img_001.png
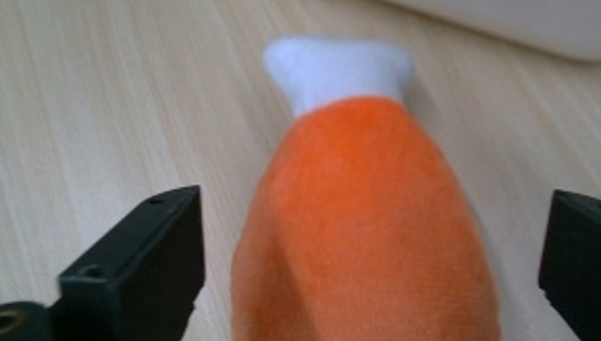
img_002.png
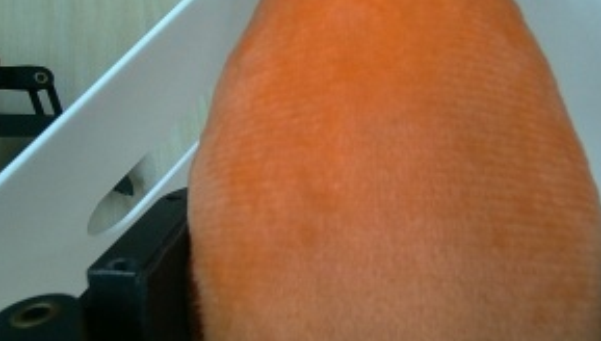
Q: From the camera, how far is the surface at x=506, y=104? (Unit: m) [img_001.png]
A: Around 0.180 meters
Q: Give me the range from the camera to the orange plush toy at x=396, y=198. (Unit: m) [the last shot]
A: Around 0.062 meters
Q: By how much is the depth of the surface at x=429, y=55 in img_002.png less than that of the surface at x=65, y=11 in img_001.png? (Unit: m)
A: 0.147 meters
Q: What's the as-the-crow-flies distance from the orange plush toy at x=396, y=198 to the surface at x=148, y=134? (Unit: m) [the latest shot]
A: Around 0.097 meters
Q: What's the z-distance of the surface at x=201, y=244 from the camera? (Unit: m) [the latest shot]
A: Around 0.074 meters
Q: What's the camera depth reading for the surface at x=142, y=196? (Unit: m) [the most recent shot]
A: Around 0.256 meters
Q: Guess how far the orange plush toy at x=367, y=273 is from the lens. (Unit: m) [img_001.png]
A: Around 0.112 meters
